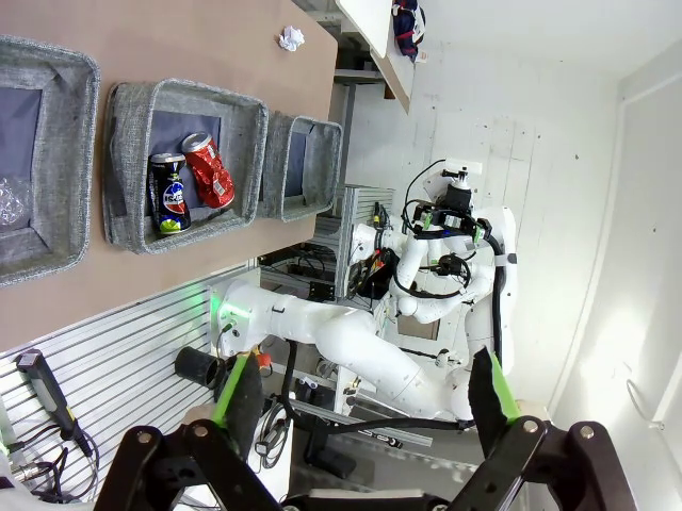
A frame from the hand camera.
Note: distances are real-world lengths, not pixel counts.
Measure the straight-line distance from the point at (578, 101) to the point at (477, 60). 100.2 cm
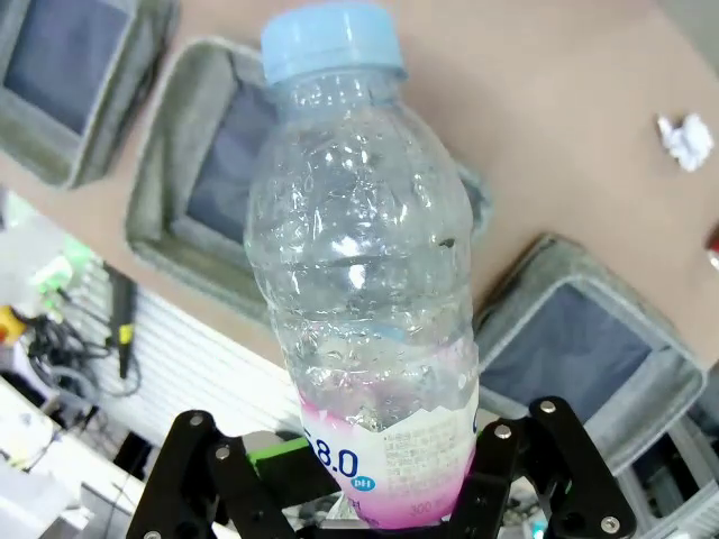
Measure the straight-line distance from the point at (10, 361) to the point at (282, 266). 101.4 cm
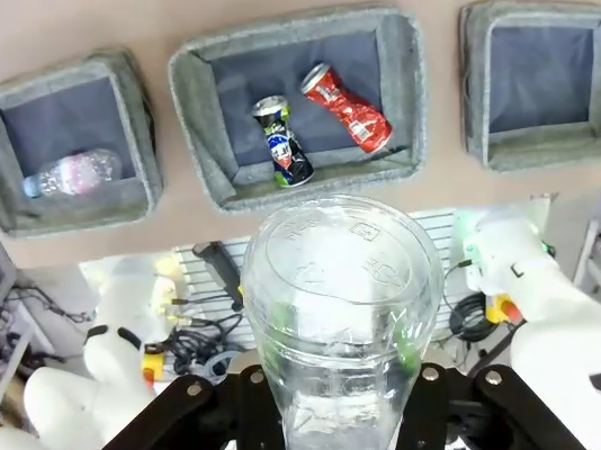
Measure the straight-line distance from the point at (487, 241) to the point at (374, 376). 78.0 cm
